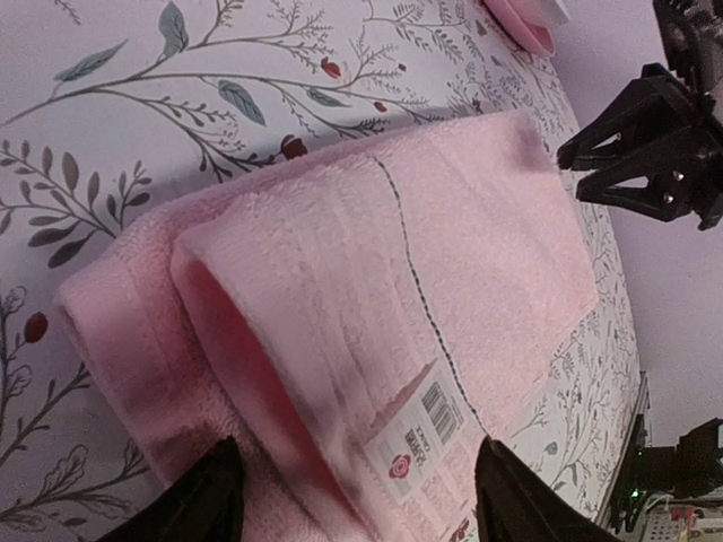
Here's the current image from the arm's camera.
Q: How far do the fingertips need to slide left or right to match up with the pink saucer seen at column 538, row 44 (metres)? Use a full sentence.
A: The lateral offset of the pink saucer seen at column 538, row 44 from the gripper fingertips is 0.201 m to the right.
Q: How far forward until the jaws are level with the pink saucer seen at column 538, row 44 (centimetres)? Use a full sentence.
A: In the pointing direction, the distance still to close between the jaws and the pink saucer seen at column 538, row 44 is 36.4 cm.
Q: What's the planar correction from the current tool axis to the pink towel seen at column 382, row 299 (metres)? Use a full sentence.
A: The gripper should go 0.007 m to the right and 0.026 m up.
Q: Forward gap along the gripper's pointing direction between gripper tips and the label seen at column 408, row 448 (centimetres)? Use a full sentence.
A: The approach depth from the fingertips to the label seen at column 408, row 448 is about 1.6 cm.
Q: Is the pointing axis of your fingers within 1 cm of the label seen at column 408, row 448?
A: no
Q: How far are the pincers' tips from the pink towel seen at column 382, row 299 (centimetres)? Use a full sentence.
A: The distance separating the pink towel seen at column 382, row 299 from the fingertips is 4.9 cm.
